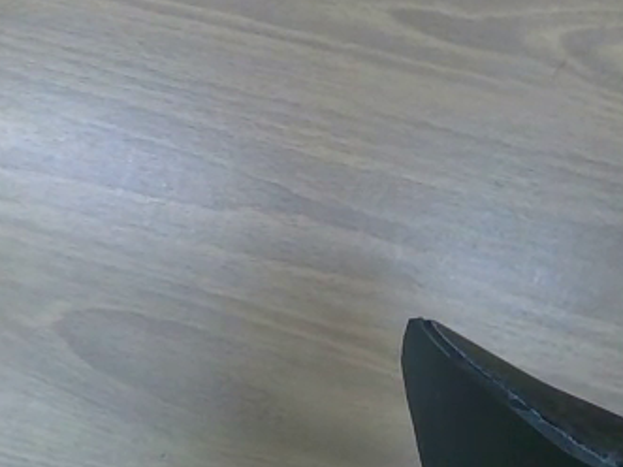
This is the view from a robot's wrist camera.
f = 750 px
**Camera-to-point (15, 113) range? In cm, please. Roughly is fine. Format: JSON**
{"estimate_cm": 28}

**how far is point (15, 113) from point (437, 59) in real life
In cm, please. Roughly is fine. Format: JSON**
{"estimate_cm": 16}

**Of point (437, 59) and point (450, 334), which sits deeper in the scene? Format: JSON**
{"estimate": "point (437, 59)"}

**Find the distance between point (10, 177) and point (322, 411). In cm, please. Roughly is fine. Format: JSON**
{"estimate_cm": 15}

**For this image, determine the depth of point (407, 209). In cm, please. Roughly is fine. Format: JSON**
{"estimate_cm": 26}

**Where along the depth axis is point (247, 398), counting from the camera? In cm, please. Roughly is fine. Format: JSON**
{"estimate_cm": 26}

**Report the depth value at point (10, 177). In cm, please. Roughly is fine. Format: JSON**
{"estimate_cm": 27}

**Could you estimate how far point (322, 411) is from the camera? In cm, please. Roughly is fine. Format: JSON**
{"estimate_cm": 26}

